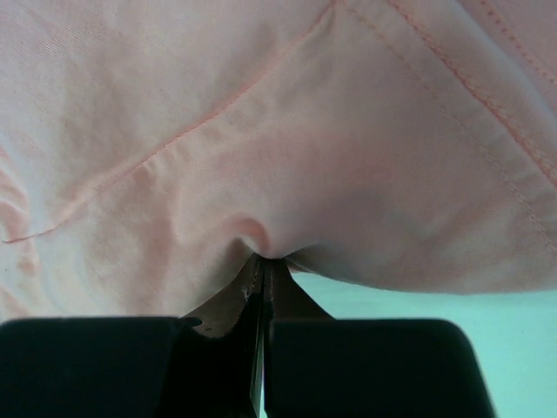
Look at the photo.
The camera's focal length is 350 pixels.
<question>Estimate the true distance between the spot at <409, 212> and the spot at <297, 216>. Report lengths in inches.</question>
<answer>1.5 in</answer>
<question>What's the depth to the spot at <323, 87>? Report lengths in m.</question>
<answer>0.102 m</answer>
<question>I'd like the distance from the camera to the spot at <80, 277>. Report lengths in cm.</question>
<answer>18.4 cm</answer>
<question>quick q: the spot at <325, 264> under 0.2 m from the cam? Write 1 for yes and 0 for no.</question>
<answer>1</answer>
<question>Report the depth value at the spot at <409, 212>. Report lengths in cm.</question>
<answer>11.2 cm</answer>
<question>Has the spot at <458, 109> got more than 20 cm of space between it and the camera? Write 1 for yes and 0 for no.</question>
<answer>0</answer>
